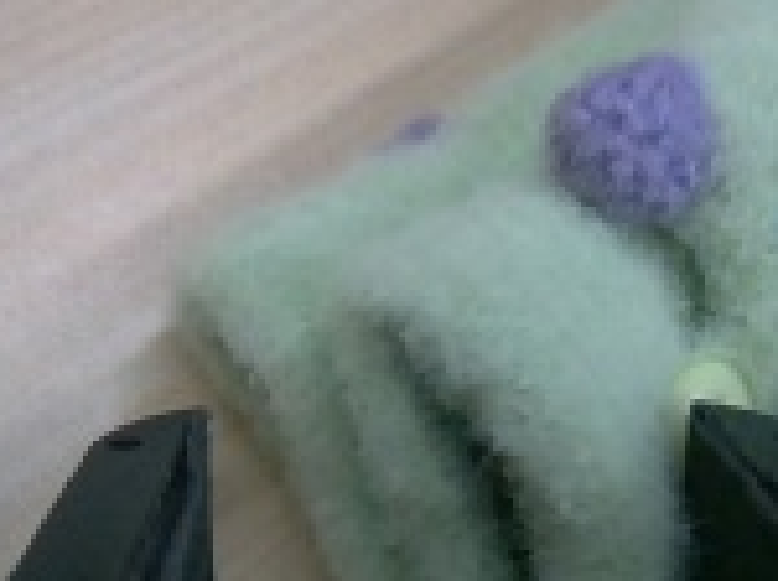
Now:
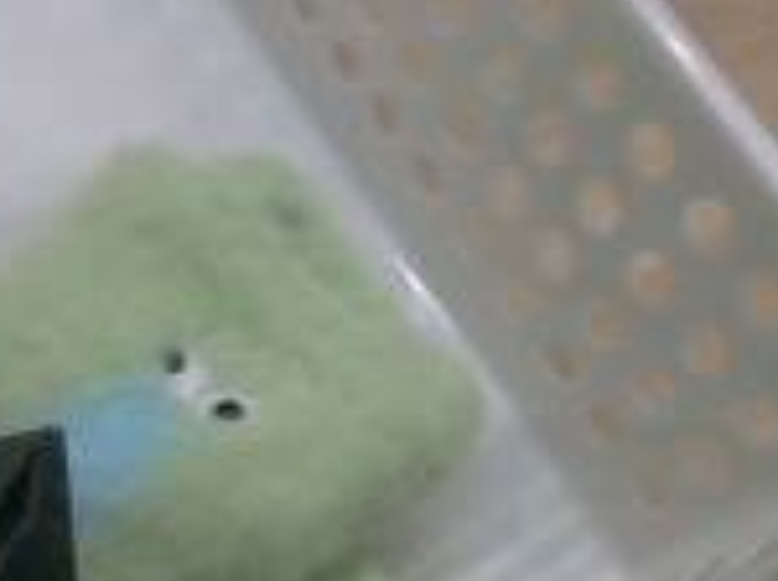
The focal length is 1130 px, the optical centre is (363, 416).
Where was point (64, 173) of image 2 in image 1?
out of view
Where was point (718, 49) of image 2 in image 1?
out of view
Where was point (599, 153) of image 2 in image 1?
out of view
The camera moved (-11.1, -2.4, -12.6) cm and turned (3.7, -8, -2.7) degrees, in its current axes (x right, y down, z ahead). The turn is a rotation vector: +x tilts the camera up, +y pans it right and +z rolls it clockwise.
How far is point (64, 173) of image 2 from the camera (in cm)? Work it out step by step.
Same point in image 1: out of view, so can't triangulate
Depth by eye ≈ 22.4 cm
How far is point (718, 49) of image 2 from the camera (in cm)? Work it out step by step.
Same point in image 1: out of view, so can't triangulate
Depth by eye ≈ 30.1 cm
